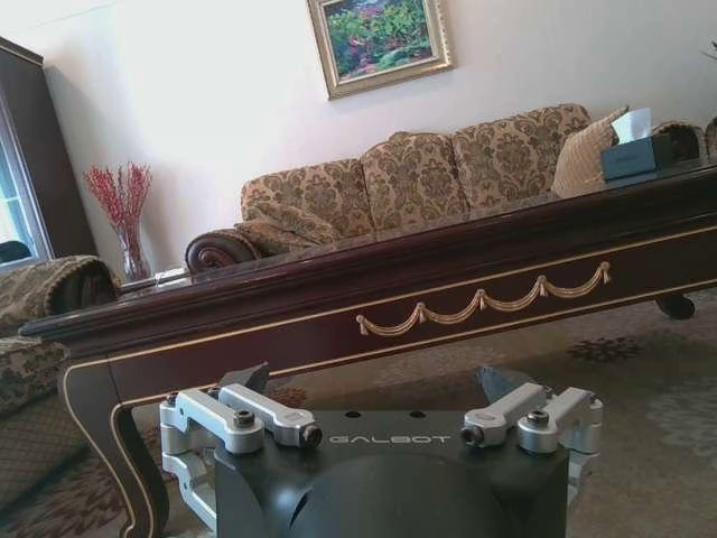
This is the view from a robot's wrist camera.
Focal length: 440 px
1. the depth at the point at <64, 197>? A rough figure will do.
Around 109 in.
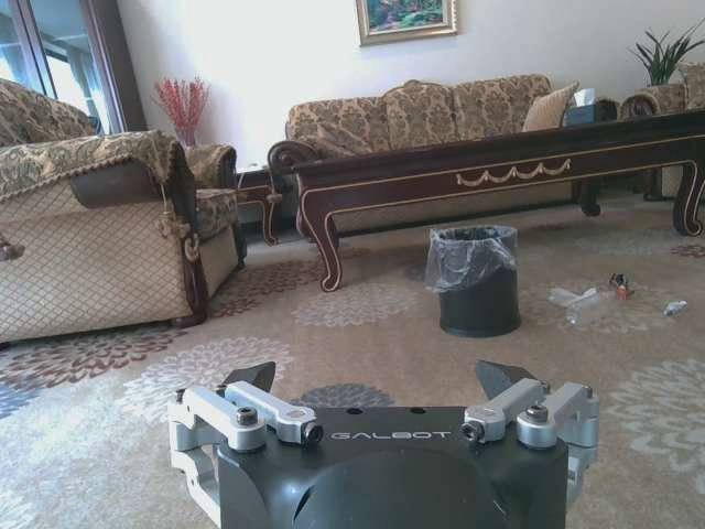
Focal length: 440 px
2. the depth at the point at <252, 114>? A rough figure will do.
Around 138 in.
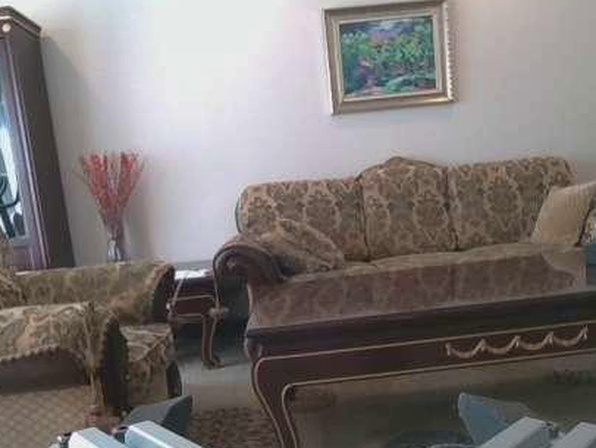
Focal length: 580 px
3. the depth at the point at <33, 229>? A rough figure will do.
Around 132 in.
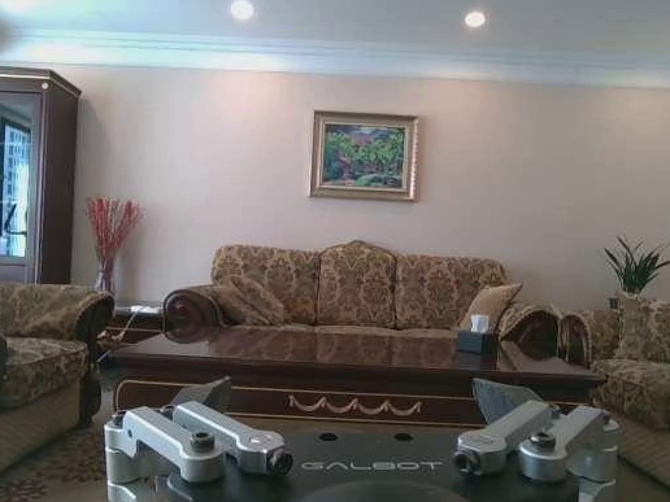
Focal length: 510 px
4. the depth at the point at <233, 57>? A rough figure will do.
Around 152 in.
